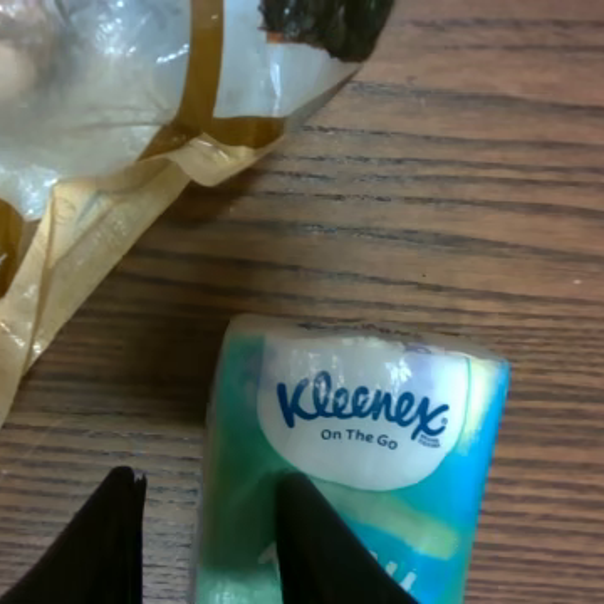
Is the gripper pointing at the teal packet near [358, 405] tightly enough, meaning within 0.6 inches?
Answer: nope
